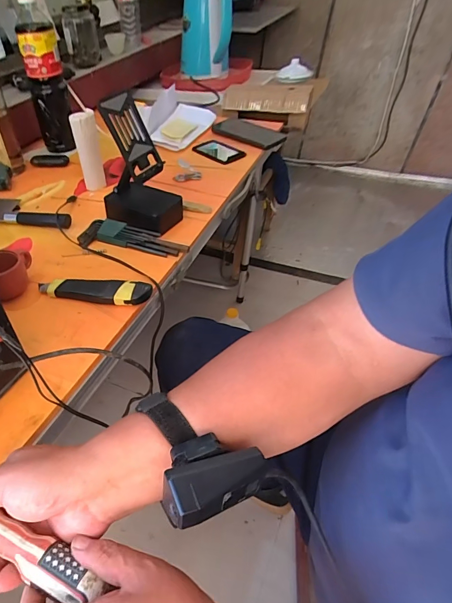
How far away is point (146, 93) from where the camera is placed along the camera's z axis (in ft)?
4.349

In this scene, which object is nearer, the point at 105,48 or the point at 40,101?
the point at 40,101

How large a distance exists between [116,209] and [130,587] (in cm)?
54.8

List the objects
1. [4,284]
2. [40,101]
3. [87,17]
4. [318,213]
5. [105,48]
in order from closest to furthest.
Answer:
[4,284] → [40,101] → [87,17] → [105,48] → [318,213]

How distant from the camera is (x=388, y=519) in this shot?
237 mm

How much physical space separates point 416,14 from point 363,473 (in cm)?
167.2

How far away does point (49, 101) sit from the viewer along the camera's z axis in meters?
0.792

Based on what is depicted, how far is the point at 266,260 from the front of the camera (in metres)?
1.484

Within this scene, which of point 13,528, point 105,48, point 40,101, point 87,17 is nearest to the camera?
point 13,528

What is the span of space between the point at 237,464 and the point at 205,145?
78.6cm

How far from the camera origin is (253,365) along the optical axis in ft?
0.871

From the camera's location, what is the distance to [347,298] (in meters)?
0.268

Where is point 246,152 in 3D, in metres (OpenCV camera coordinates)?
(0.030, -0.297, 0.851)

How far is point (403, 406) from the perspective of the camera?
267 millimetres

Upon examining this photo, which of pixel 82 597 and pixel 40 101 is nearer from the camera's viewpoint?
pixel 82 597

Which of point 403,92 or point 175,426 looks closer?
point 175,426

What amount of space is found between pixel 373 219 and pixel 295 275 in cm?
46.1

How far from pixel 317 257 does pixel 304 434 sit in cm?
127.8

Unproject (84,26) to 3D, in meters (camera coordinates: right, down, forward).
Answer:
(-0.374, -0.675, 1.008)

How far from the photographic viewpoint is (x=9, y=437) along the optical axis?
0.993 feet

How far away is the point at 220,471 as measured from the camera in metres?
0.215

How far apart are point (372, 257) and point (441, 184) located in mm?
1757

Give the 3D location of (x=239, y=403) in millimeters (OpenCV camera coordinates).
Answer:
(9, 76, 253)
